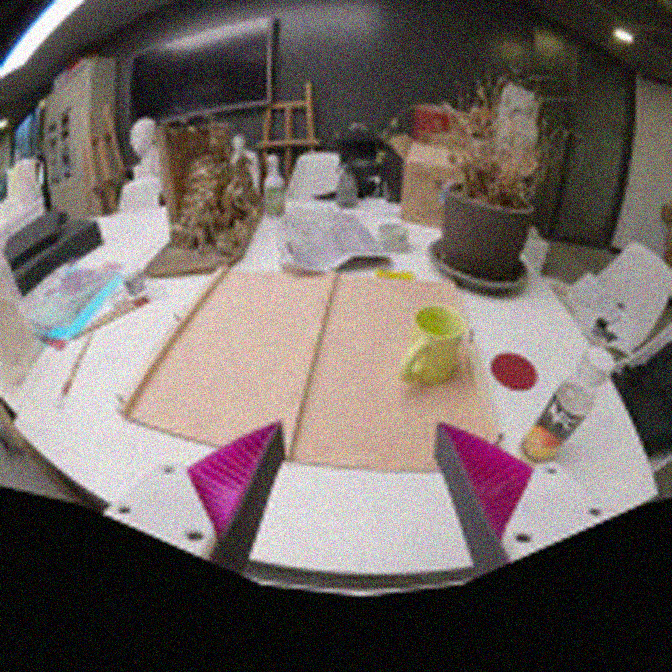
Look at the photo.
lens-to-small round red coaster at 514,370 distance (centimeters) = 48.2
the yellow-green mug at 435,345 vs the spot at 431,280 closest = yellow-green mug at 435,345
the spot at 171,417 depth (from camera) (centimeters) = 41.9
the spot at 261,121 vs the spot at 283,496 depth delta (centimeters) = 181.7
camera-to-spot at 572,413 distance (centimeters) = 27.4
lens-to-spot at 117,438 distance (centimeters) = 37.7
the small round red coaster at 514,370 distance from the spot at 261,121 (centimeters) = 268.0
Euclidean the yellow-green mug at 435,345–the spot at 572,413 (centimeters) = 20.9
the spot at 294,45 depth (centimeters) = 170.4
